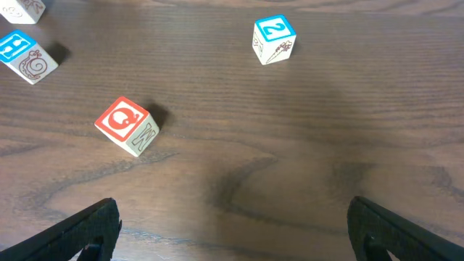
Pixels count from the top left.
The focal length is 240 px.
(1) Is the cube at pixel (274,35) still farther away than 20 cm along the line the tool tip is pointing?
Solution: No.
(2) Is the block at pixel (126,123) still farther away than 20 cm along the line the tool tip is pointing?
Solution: No.
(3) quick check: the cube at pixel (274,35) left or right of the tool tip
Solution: Easy: right.
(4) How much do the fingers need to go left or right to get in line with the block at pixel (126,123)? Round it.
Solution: Should be 8 cm to the left.
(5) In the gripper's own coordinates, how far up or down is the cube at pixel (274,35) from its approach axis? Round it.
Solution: Shift 6 cm up.
